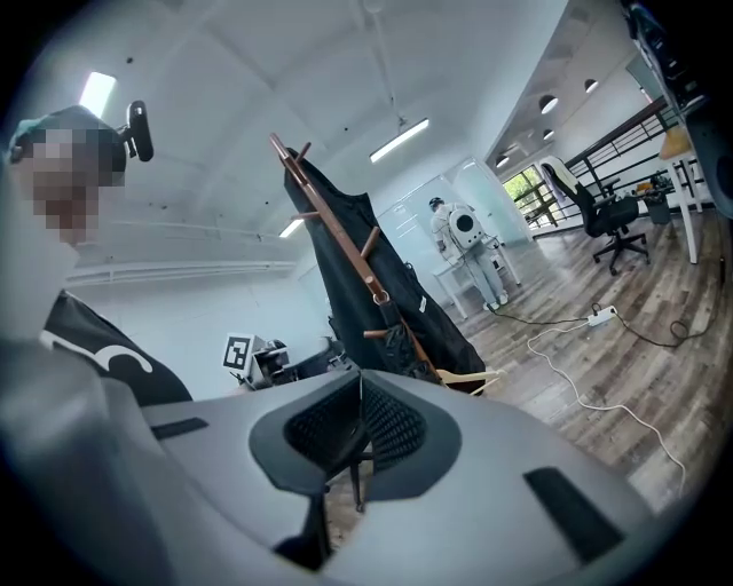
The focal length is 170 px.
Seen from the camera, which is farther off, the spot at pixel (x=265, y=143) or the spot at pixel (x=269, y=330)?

As for the spot at pixel (x=265, y=143) and the spot at pixel (x=269, y=330), the farther away is the spot at pixel (x=269, y=330).

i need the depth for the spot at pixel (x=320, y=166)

The spot at pixel (x=320, y=166) is at a depth of 9.8 feet.

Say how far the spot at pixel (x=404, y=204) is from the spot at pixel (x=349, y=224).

From the spot at pixel (x=404, y=204) to the spot at pixel (x=349, y=224) it is 12.5 feet.

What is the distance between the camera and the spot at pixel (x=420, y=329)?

Relative to the camera, the spot at pixel (x=420, y=329) sits at a depth of 1.4 feet.

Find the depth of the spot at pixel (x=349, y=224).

The distance between the camera and the spot at pixel (x=349, y=224) comes out to 1.6 feet.

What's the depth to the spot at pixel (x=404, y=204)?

The spot at pixel (x=404, y=204) is at a depth of 12.2 feet.

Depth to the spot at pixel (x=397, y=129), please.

The spot at pixel (x=397, y=129) sits 9.2 feet from the camera.

